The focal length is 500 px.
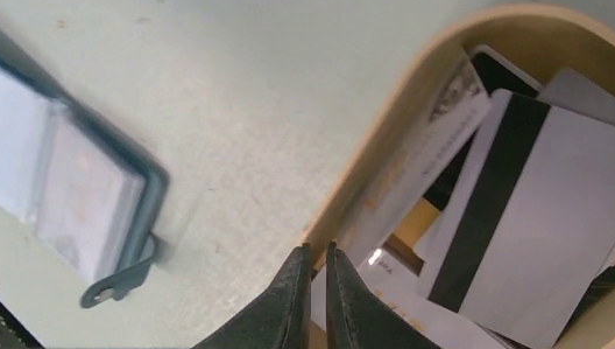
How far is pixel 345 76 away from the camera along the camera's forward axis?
0.208 meters

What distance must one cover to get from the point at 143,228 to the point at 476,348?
0.615 feet

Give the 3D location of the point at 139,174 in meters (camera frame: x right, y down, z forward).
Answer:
(-0.089, 0.000, 0.268)

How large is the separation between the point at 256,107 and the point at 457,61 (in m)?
0.100

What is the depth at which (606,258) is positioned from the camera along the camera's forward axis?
162mm

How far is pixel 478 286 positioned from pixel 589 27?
98mm

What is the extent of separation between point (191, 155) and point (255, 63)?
0.063m

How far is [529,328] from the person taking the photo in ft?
0.589

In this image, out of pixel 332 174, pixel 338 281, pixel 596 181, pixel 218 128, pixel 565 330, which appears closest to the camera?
pixel 338 281

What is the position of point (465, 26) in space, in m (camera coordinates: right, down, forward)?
(0.044, -0.041, 0.140)

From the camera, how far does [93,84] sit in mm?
275

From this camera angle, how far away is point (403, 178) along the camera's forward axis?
180 millimetres

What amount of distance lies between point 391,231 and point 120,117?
165 mm

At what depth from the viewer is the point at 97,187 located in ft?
0.911

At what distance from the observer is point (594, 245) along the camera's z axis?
0.532 feet

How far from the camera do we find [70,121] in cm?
27.7

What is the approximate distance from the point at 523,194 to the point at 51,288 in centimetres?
32.6

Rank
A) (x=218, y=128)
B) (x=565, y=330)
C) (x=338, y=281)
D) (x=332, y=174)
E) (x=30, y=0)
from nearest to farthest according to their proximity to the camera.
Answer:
(x=338, y=281)
(x=565, y=330)
(x=332, y=174)
(x=218, y=128)
(x=30, y=0)

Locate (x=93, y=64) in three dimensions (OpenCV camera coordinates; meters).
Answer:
(-0.113, -0.058, 0.271)

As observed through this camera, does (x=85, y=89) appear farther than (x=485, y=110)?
Yes

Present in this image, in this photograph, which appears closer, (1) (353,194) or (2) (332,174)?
(1) (353,194)

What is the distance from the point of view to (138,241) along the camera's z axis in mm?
288

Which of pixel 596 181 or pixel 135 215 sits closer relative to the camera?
pixel 596 181
